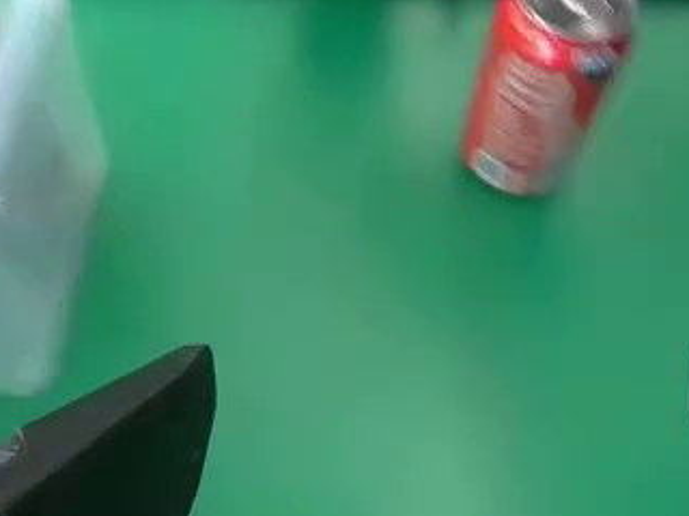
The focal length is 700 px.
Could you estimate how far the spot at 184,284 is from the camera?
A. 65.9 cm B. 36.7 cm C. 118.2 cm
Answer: B
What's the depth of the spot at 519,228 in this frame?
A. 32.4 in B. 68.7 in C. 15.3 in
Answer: C
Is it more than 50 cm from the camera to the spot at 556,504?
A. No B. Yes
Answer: A
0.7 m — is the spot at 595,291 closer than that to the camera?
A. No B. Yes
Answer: B
